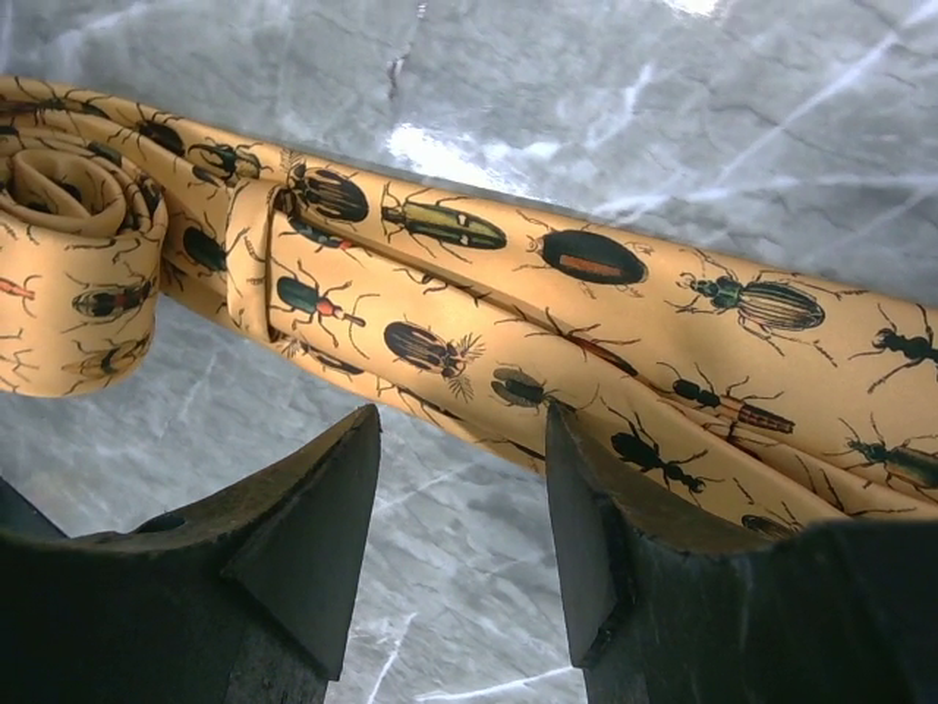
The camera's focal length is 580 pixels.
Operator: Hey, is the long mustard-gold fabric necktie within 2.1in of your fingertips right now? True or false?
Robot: False.
